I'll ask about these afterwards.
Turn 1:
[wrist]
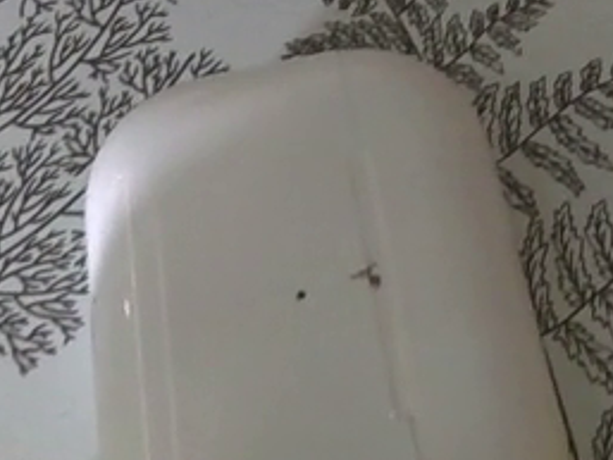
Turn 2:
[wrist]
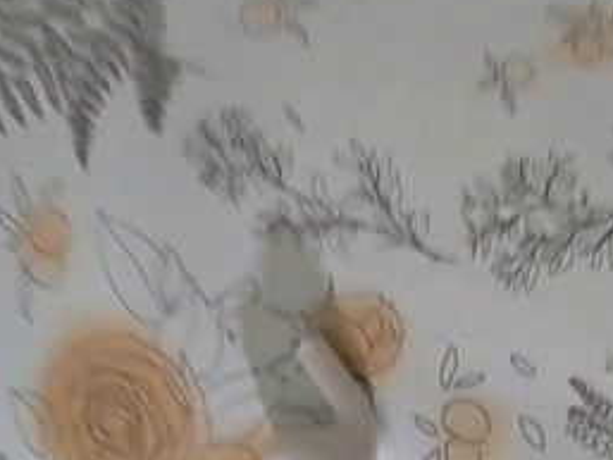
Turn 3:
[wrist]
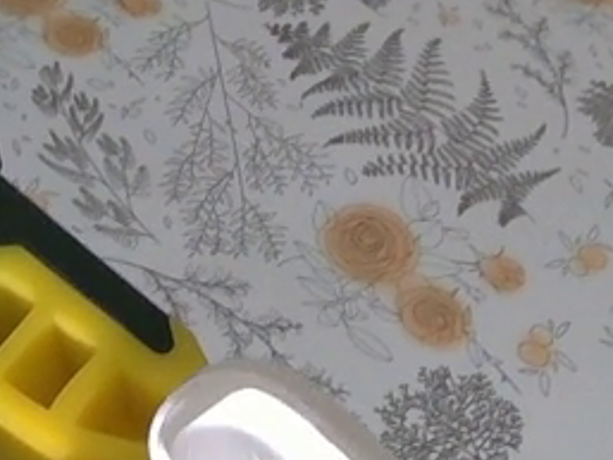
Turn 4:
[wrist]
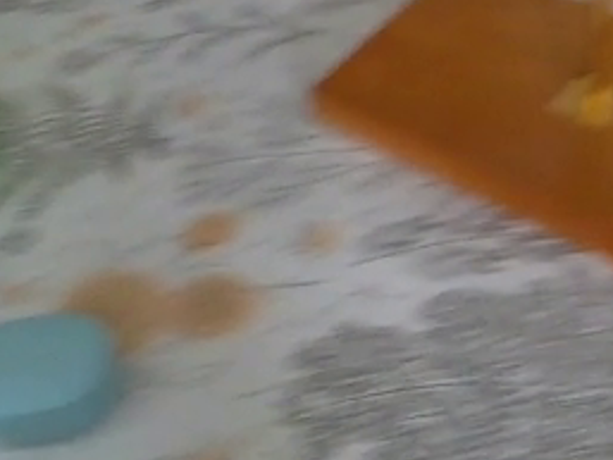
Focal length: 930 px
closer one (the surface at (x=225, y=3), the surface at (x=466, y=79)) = surface at (x=466, y=79)
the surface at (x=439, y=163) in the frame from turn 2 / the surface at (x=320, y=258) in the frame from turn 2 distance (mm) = 30
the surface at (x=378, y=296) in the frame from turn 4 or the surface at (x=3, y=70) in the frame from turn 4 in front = surface at (x=378, y=296) in the frame from turn 4
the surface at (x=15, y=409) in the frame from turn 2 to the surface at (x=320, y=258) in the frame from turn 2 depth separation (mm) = 28
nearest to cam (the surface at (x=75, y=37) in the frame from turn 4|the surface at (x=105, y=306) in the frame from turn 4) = surface at (x=105, y=306) in the frame from turn 4
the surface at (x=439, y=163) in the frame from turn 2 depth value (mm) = 172
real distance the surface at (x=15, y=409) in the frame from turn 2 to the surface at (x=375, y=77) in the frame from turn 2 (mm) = 110
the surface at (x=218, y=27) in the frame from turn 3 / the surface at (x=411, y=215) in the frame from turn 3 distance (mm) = 142
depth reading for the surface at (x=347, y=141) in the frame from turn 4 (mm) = 408
